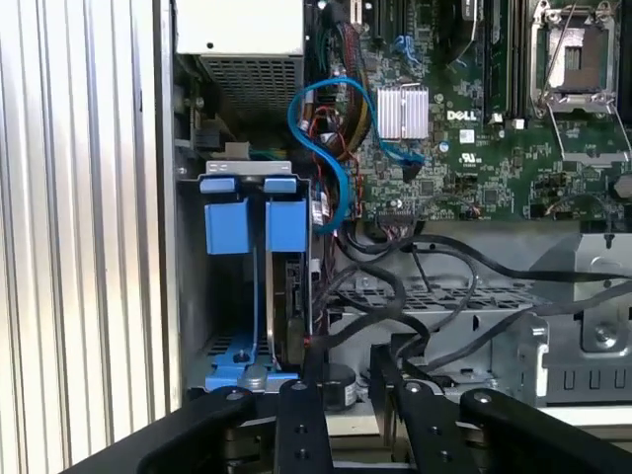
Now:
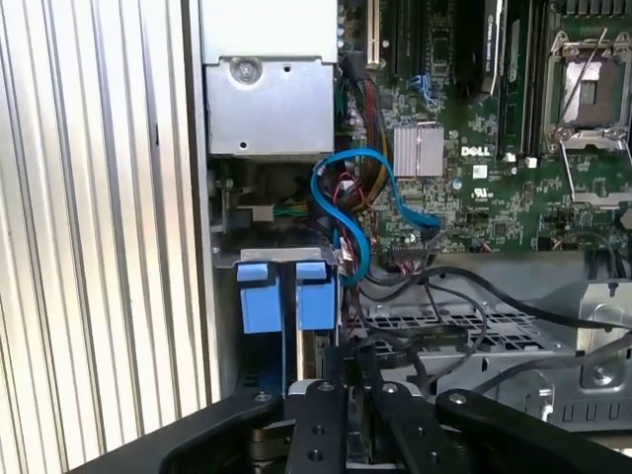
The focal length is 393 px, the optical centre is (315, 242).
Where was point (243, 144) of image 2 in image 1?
[210, 45]
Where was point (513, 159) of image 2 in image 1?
[499, 119]
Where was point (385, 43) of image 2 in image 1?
[368, 6]
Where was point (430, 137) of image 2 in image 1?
[414, 99]
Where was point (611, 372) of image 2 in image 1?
[614, 334]
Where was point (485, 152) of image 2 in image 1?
[471, 117]
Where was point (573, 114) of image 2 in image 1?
[559, 79]
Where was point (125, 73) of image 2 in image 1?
[112, 37]
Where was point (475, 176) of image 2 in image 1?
[462, 140]
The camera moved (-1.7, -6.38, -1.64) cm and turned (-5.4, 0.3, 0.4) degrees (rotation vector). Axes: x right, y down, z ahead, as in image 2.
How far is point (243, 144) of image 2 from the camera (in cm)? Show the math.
In image 1: (210, 45)
Lens distortion: small
Corrected for the turn = (210, 45) rotated by (5.4, -0.3, -0.4) degrees = (200, -3)
Parallax in y = -3 - 144 = -147 px
Pixels from centre = -3 - 242 = -245 px
Depth = (focal length * move down - pixels from centre * move ahead) / parallax = (393 * (-6.38) - (-245) * (-1.64)) / (-147) = (-2507.34 - 401.8) / (-147) = -2909.14 / (-147) = 19.8 cm
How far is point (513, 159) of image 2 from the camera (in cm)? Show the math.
In image 1: (499, 119)
Lens distortion: small
Corrected for the turn = (499, 119) rotated by (5.4, -0.3, -0.4) degrees = (502, 76)
Parallax in y = 76 - 159 = -83 px
Pixels from centre = 76 - 242 = -166 px
Depth = (focal length * move down - pixels from centre * move ahead) / parallax = (393 * (-6.38) - (-166) * (-1.64)) / (-83) = (-2507.34 - 272.24) / (-83) = -2779.58 / (-83) = 33.5 cm
